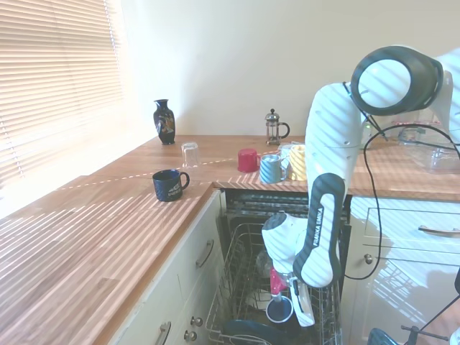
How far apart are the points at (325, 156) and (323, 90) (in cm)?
13.0
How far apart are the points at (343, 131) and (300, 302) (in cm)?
41.5
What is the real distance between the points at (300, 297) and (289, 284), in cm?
4.6
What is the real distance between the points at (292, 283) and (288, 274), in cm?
2.9
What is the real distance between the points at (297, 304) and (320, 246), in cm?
18.2
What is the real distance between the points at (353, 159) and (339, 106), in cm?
11.1
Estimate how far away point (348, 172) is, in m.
0.568
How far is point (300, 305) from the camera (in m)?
0.674
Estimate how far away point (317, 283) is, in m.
0.603
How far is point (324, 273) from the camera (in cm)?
58.9
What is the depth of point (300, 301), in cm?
68.4
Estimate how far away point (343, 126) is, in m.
0.546
